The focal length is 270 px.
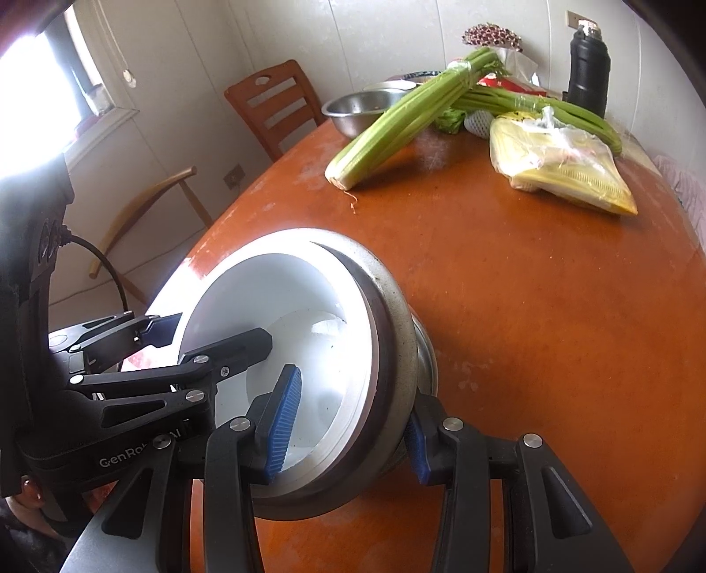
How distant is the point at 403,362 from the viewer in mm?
94

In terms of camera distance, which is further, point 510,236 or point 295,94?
point 295,94

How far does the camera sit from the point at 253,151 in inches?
43.33

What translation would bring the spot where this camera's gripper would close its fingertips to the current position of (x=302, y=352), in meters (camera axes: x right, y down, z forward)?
(-0.025, -0.009, 0.014)

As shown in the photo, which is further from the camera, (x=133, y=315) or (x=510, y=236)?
(x=510, y=236)

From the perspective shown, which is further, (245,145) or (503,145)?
(245,145)

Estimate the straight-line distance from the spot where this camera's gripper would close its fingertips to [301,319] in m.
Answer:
0.042

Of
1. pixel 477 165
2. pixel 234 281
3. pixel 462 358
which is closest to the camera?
pixel 234 281

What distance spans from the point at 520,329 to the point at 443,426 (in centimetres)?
15.4

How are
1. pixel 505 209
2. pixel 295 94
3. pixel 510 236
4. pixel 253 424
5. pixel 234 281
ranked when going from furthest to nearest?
pixel 295 94 > pixel 505 209 > pixel 510 236 > pixel 234 281 > pixel 253 424

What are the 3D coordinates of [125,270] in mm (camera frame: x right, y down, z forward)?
(-774, -109, 707)

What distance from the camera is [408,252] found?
9.88 inches

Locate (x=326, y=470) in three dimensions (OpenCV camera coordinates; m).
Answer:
(-0.007, 0.053, 0.073)

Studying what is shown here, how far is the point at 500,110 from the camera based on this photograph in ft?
1.006

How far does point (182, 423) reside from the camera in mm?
74

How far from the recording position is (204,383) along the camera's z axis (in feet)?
0.320

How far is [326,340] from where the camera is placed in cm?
13.9

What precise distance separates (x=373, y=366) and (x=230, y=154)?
4.141ft

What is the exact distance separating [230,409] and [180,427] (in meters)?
0.063

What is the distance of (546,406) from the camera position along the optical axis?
149mm

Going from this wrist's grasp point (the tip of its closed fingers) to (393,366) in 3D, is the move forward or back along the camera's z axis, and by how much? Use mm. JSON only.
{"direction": "back", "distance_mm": 36}

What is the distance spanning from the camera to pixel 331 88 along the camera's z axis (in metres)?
0.916

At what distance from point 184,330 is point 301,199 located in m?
0.265

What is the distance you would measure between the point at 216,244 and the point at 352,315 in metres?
0.309

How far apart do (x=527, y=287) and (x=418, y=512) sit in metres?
0.200

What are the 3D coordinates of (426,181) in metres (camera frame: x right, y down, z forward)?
(0.098, -0.151, 0.309)

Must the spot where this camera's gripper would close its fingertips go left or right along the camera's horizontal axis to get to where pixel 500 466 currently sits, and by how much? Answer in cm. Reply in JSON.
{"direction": "right", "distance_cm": 4.6}
